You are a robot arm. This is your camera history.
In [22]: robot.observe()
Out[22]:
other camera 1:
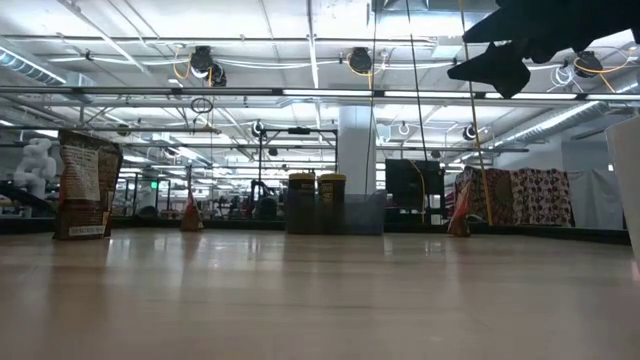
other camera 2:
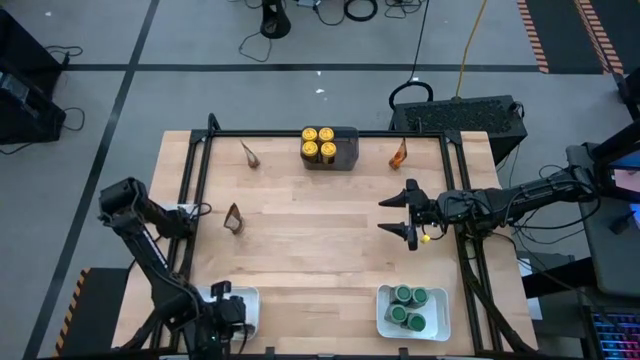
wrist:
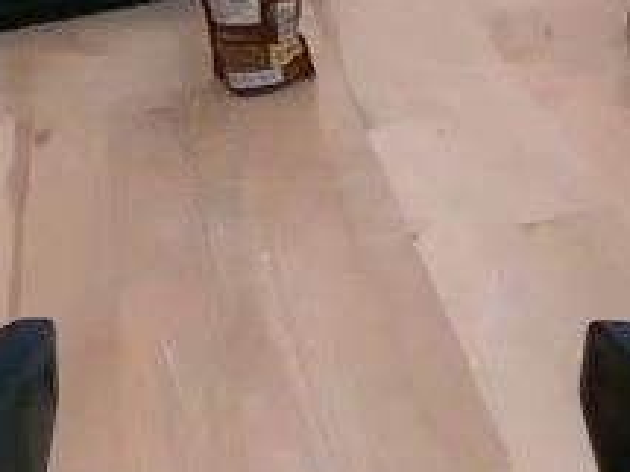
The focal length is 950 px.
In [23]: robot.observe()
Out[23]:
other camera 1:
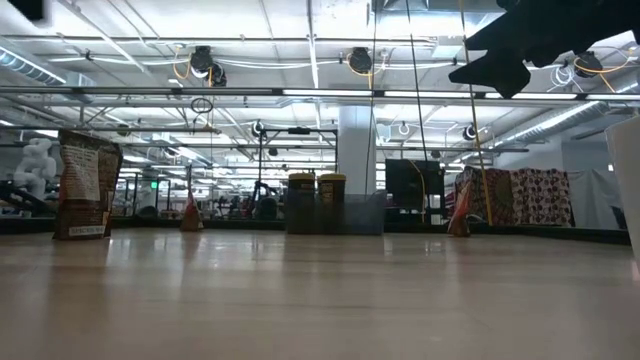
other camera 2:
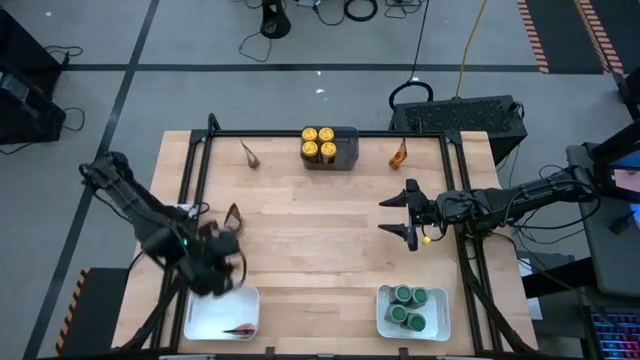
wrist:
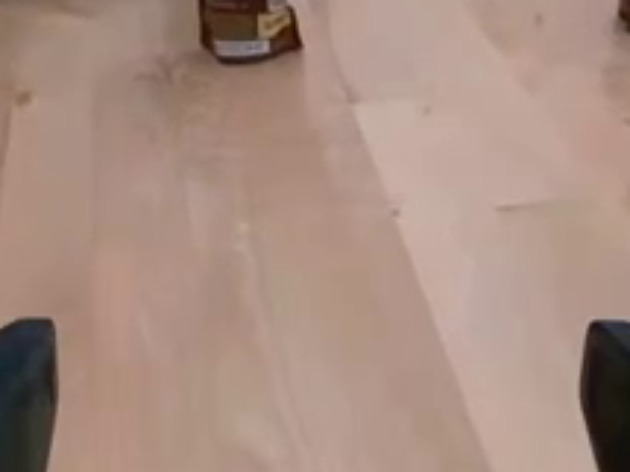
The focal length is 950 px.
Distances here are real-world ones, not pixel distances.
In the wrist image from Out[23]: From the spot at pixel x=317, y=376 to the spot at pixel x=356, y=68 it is 227 millimeters.
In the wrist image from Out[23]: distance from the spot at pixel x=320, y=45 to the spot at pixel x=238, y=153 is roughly 112 millimeters
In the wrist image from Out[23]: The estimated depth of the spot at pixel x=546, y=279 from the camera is 412 millimeters.
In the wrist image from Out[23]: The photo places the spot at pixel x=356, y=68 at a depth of 546 millimeters.
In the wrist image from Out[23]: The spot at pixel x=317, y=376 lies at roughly 377 millimeters from the camera.
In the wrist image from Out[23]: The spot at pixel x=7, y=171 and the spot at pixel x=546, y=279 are 272 millimeters apart.
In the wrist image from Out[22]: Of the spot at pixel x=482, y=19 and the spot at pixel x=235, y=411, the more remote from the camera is the spot at pixel x=482, y=19.
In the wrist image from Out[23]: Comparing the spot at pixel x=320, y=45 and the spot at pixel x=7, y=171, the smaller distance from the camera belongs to the spot at pixel x=7, y=171.
